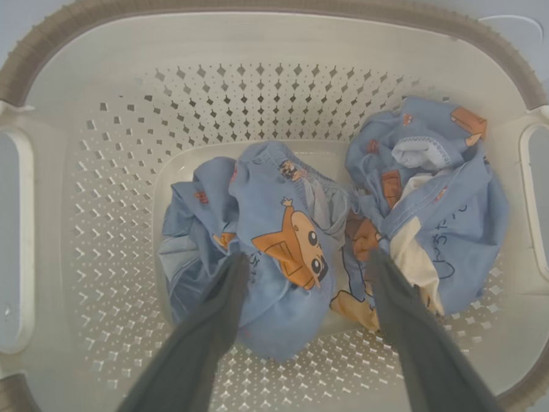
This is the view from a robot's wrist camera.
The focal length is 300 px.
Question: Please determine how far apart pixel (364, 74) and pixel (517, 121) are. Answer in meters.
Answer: 0.109

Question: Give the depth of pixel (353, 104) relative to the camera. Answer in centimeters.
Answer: 24.5

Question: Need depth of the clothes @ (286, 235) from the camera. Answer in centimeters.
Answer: 19.0

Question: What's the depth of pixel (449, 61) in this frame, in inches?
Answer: 7.5

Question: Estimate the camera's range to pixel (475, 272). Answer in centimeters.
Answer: 18.1

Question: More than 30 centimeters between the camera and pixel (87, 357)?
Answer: no

